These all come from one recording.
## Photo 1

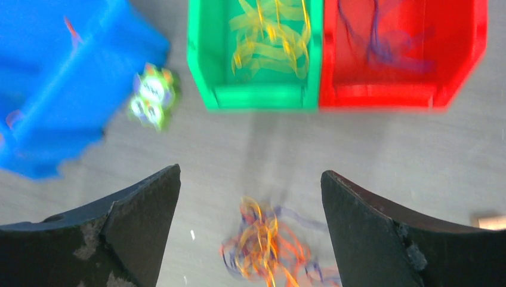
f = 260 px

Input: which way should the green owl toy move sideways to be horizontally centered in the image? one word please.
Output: right
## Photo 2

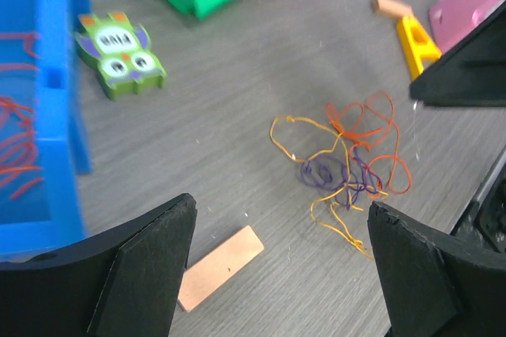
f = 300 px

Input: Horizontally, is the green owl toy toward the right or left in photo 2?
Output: left
